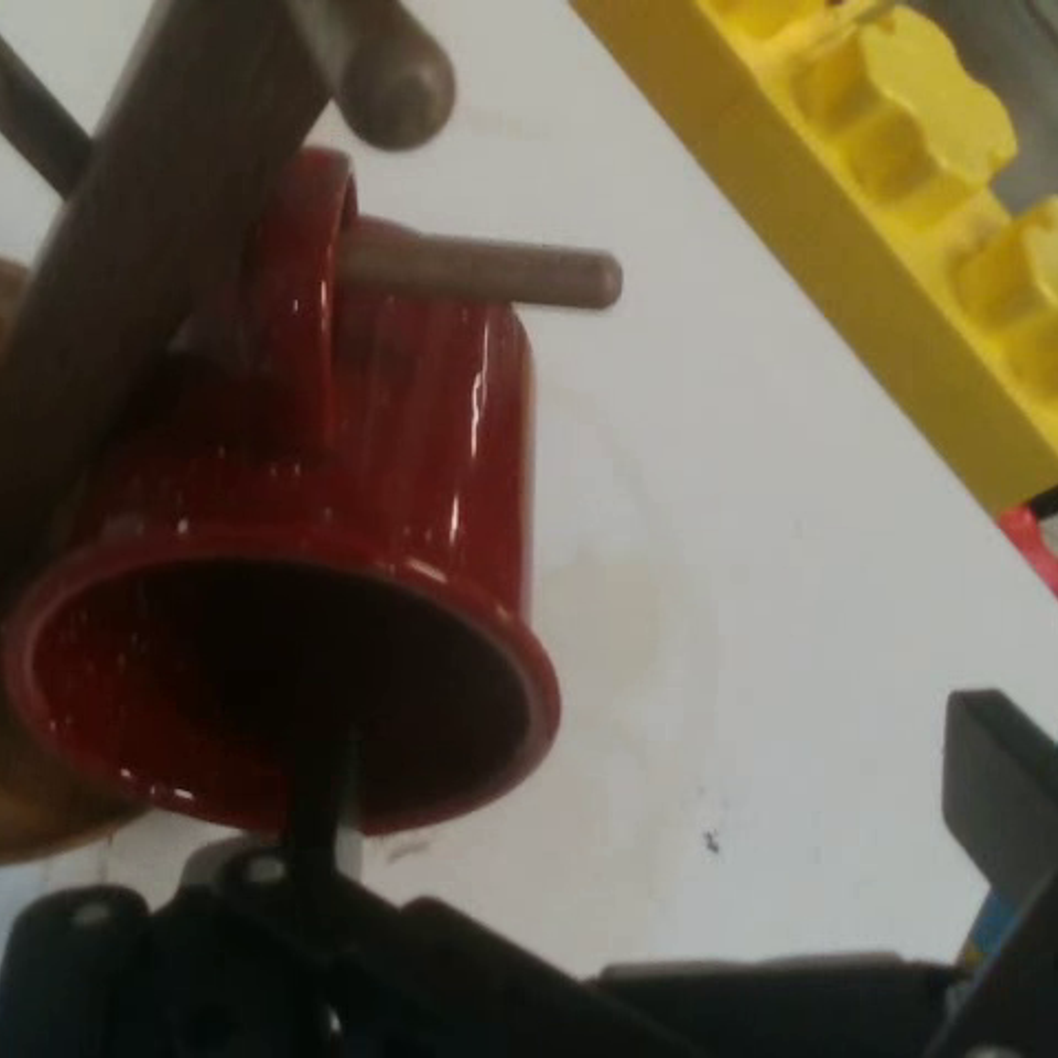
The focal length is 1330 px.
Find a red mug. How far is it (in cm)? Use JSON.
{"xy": [296, 560], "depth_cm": 20.8}
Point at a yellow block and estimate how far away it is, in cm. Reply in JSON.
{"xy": [838, 122], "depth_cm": 78.9}
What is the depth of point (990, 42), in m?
2.166
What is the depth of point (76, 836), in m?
0.284
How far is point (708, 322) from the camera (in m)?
0.504
